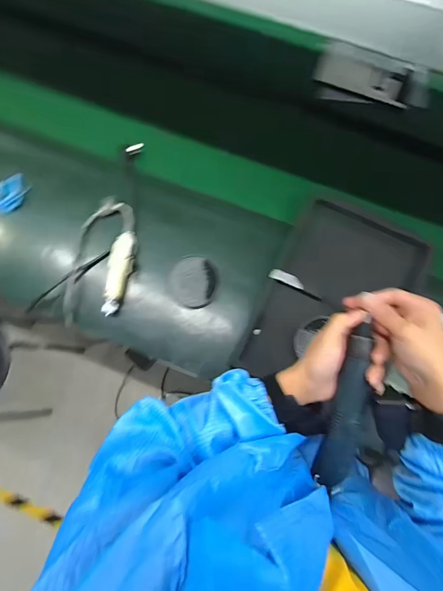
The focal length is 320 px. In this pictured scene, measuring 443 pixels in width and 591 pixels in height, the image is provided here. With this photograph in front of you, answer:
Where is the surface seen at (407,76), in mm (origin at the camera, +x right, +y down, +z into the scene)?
(492, -579, 848)

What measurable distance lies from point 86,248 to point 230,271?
13.23 inches

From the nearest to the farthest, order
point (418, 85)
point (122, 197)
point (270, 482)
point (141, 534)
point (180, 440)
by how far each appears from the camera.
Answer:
point (141, 534) → point (270, 482) → point (180, 440) → point (122, 197) → point (418, 85)

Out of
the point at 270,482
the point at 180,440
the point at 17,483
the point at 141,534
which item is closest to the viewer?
the point at 141,534

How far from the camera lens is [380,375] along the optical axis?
1.138 feet

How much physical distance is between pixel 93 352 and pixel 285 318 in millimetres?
937

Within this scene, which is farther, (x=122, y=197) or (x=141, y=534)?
(x=122, y=197)

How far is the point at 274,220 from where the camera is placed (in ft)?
2.395

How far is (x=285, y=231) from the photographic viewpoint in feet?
2.356

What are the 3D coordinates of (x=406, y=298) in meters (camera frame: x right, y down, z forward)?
(0.203, 0.003, 0.351)

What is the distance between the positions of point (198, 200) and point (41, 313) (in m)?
0.439

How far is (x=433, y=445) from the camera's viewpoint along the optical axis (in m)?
0.334

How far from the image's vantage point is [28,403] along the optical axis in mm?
1337

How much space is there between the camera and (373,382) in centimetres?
34.1

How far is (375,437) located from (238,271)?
0.480m

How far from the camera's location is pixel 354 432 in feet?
1.168

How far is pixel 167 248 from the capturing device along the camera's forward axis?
78.3cm

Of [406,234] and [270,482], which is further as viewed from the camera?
[406,234]

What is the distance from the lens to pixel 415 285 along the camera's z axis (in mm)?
701

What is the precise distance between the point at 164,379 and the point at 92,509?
1.155m

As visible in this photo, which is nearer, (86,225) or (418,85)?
(86,225)

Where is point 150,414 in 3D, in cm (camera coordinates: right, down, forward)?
(-8.5, 14.3, 38.3)

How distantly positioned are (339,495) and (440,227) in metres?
1.284
